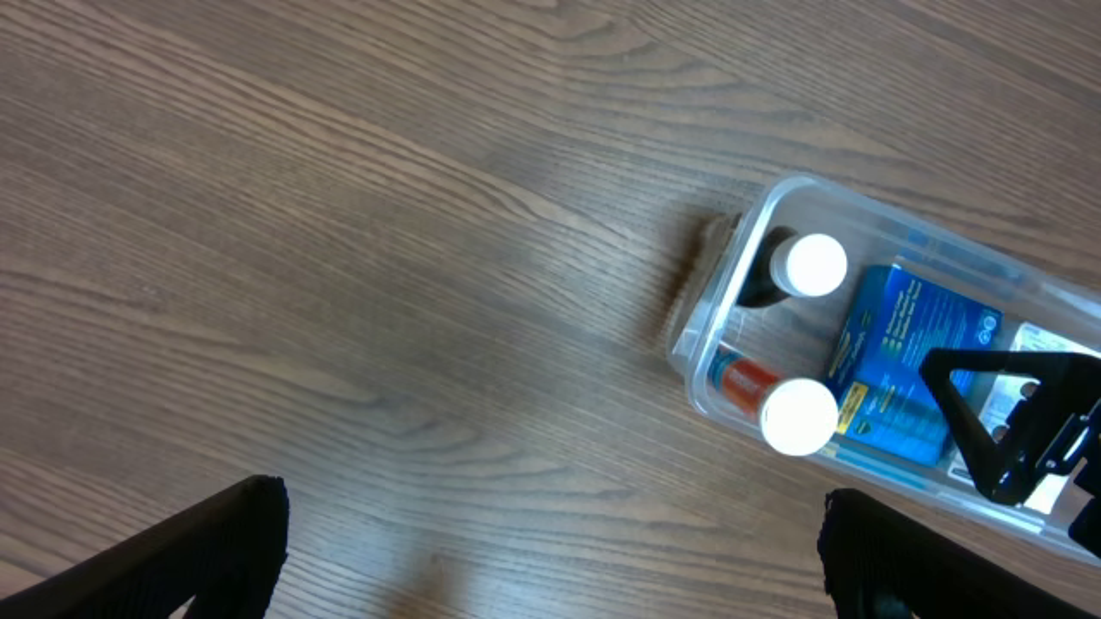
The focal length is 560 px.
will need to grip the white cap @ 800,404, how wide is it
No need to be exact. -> 3 centimetres
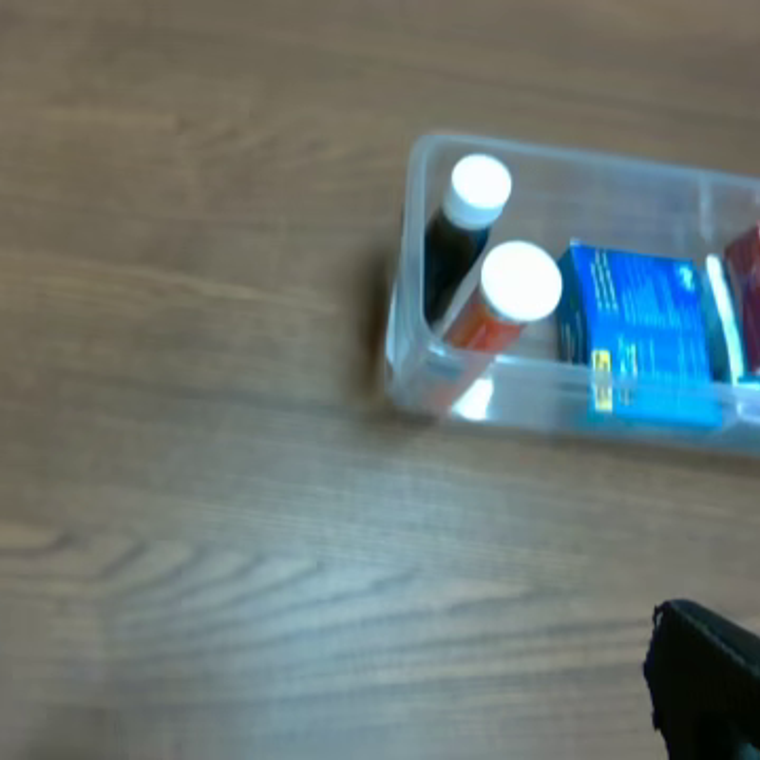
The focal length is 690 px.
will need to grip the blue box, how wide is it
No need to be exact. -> 8 centimetres
